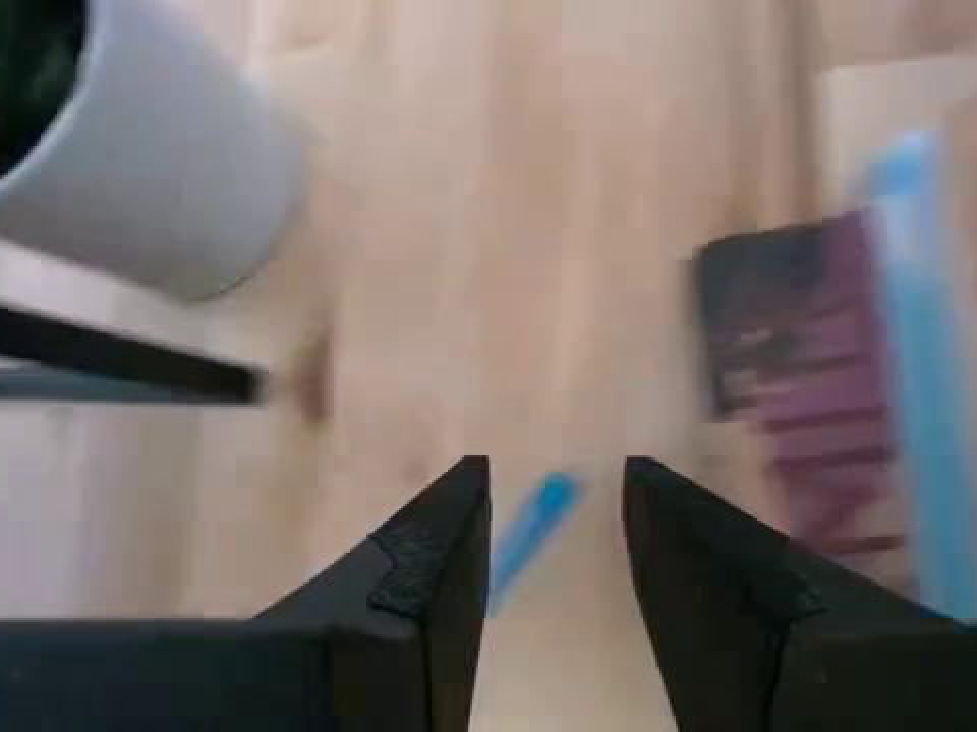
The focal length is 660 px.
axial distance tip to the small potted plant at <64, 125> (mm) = 48
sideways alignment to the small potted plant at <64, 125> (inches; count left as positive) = 4
